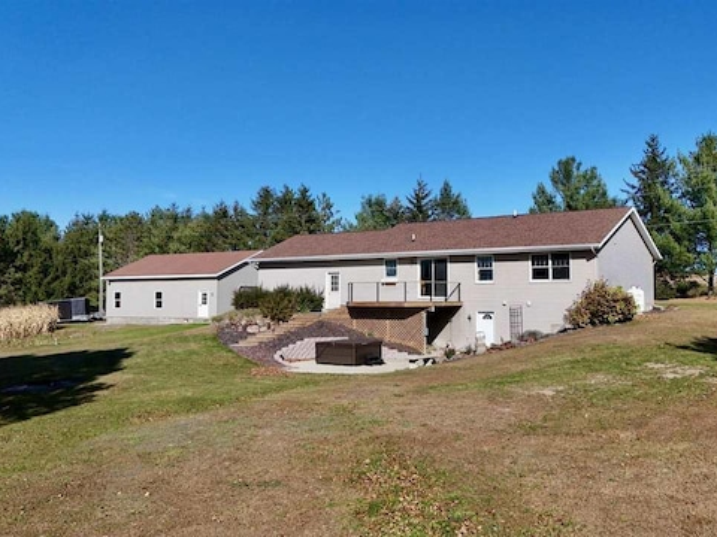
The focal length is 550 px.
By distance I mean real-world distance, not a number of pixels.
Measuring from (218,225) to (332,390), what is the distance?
57.7 m

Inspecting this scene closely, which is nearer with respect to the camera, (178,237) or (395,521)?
(395,521)

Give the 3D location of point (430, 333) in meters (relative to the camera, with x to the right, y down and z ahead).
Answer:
(3.74, 3.34, 27.89)

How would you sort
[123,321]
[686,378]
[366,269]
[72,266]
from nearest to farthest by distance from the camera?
[686,378], [366,269], [123,321], [72,266]

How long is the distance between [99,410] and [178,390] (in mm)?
2778

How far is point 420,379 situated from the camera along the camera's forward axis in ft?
50.3

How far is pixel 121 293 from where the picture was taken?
4032cm

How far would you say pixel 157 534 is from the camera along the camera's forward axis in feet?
18.8

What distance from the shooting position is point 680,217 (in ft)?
136

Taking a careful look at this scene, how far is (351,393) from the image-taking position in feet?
43.2

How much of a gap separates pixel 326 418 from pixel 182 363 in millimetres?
11193

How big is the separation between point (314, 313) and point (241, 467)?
68.2ft

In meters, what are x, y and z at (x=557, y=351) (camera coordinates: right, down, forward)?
(6.22, 2.59, 16.61)

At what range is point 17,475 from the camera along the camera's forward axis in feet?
26.3

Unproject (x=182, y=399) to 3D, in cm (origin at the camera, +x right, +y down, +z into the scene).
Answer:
(-425, 319, 1377)

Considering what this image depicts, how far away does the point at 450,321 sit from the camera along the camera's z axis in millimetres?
27342

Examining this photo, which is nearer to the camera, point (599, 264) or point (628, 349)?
point (628, 349)

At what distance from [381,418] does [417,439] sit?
166 cm

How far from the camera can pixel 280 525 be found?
573 cm

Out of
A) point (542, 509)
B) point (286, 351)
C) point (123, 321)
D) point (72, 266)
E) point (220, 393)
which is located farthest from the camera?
point (72, 266)

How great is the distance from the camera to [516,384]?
12512 millimetres

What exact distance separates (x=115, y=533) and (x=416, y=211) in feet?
197

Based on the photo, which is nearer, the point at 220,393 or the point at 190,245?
the point at 220,393
